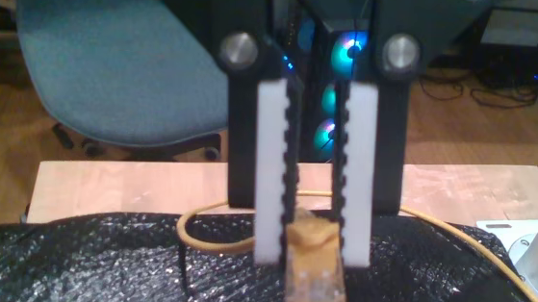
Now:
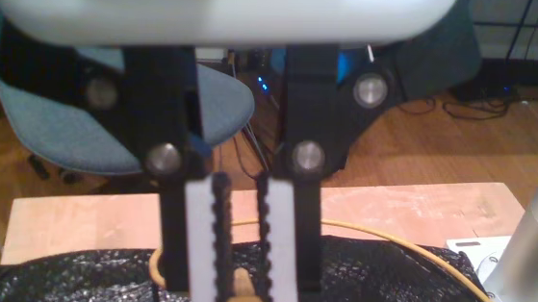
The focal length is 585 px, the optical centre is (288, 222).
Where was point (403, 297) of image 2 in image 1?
[434, 274]
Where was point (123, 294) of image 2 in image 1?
[150, 257]
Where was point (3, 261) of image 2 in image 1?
[29, 220]
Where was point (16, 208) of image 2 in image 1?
[42, 170]
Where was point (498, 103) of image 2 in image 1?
[527, 92]
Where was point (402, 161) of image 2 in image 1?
[426, 146]
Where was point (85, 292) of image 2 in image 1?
[112, 253]
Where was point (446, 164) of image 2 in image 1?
[471, 152]
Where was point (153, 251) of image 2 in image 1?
[180, 216]
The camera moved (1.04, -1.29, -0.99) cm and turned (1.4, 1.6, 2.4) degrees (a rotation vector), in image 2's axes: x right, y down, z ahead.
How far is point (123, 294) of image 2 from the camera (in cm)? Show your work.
Match in image 1: (150, 257)
Lens distortion: small
Corrected for the turn = (150, 257) rotated by (-1.4, -1.6, -2.4) degrees = (134, 278)
Shift in y = 278 - 294 = -16 px
Pixels from centre = 278 - 222 = 56 px
Depth = (focal length · move down - pixels from centre · move ahead) / shift = (585 · (-1.29) - 56 · (-0.99)) / (-16) = (-754.65 - (-55.44)) / (-16) = -699.21 / (-16) = 43.7 cm
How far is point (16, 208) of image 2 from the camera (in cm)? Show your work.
Match in image 1: (42, 170)
Lens distortion: small
Corrected for the turn = (42, 170) rotated by (-1.4, -1.6, -2.4) degrees = (21, 195)
Shift in y = 195 - 208 = -13 px
Pixels from centre = 195 - 222 = -27 px
Depth = (focal length · move down - pixels from centre · move ahead) / shift = (585 · (-1.29) - (-27) · (-0.99)) / (-13) = (-754.65 - 26.73) / (-13) = -781.38 / (-13) = 60.1 cm
